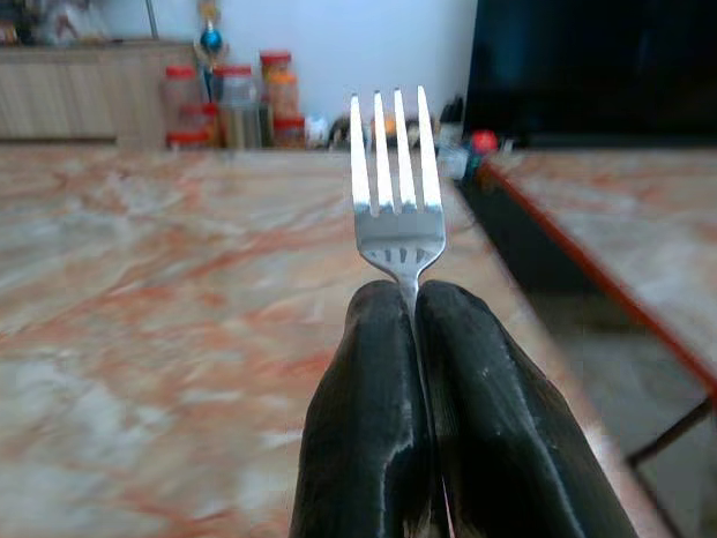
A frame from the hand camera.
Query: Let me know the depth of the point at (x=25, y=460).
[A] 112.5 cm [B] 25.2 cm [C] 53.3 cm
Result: [B]
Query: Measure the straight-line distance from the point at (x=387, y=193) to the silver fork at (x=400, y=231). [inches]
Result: 0.5 in
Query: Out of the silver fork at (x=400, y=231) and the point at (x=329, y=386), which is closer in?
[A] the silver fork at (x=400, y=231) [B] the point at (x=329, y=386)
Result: [B]
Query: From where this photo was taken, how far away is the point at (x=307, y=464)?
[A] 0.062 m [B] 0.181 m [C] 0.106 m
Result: [A]
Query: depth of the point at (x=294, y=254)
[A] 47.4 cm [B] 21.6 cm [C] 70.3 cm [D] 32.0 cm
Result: [A]
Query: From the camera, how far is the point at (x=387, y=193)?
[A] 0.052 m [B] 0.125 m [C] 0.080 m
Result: [B]
